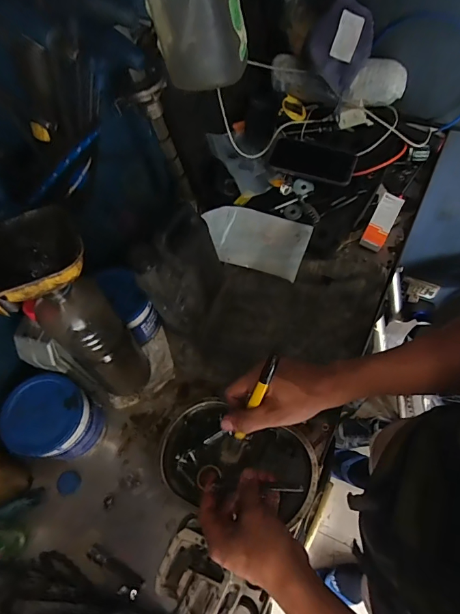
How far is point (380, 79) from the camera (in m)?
0.73
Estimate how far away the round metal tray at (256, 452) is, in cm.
55.6
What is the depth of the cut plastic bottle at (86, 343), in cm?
52.7
